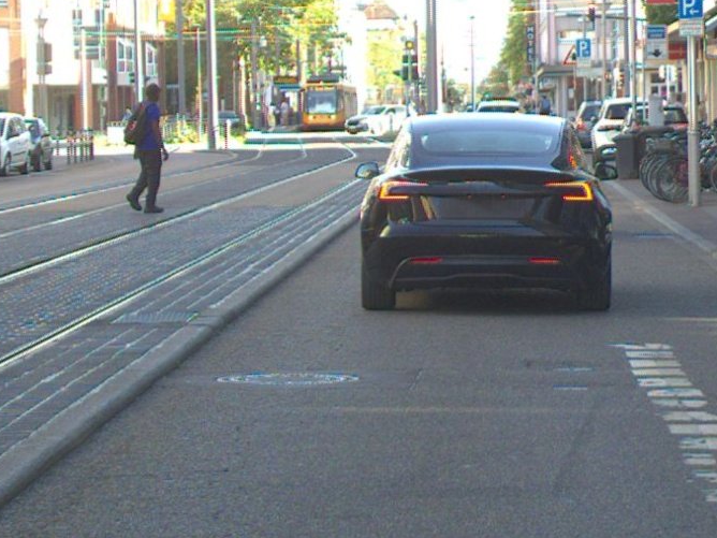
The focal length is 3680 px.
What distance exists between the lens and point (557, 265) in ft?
84.0

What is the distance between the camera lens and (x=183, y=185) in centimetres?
5193

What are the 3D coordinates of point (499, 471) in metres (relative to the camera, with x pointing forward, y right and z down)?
(15.55, 0.60, 0.85)

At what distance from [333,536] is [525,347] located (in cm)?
1056

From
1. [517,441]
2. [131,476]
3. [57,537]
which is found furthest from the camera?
[517,441]

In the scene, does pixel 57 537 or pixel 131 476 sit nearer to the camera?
pixel 57 537

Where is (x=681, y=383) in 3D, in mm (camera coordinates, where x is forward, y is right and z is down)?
(20644, 1813, 645)

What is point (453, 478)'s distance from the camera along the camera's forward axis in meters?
15.4

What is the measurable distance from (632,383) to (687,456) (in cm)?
435

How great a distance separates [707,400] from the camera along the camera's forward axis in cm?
1947

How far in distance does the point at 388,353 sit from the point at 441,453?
665cm

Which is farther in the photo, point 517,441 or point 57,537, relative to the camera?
point 517,441

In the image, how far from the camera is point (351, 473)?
51.0 feet

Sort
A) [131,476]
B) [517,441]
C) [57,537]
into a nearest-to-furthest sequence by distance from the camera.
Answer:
[57,537], [131,476], [517,441]

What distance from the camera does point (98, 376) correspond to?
65.5 feet

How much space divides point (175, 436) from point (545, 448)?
174 cm

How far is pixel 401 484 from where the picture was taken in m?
15.1

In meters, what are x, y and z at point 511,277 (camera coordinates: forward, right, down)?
(25.93, 1.08, 0.06)

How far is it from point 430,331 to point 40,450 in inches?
384

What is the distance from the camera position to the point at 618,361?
2259 centimetres

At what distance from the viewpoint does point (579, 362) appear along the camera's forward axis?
72.8 ft

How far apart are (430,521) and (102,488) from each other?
5.84ft
